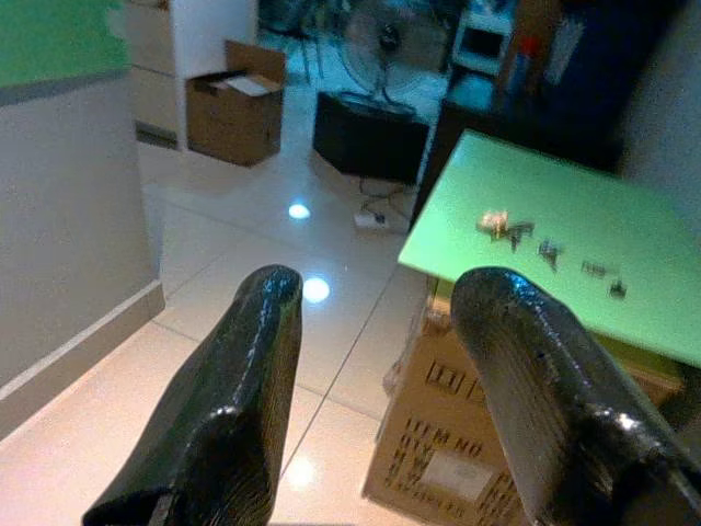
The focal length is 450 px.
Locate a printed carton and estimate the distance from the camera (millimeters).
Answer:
[460,460], 679 millimeters

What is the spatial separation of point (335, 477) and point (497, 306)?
885 mm

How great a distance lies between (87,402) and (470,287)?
1.034 m

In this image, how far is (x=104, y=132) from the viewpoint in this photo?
85.7 cm

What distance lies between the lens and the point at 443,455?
0.685 metres

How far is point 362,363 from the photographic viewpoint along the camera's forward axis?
1.110 meters

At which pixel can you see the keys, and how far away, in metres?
[500,224], 0.639 metres

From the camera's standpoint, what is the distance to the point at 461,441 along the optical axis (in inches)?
25.67

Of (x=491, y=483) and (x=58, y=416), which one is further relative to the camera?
(x=58, y=416)

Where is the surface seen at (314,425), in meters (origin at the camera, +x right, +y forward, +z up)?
(-0.078, 0.945, -0.349)

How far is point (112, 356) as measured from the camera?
1011 mm

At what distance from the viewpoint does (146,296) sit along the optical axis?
110.4 cm

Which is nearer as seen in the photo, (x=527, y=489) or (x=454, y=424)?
(x=527, y=489)

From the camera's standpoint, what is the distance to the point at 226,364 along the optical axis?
0.066 meters

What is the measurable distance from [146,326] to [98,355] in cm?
12.8

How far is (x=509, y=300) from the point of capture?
0.080 metres

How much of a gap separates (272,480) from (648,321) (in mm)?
593

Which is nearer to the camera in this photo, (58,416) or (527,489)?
(527,489)

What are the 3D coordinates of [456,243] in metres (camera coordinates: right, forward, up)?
(0.142, 0.603, 0.023)
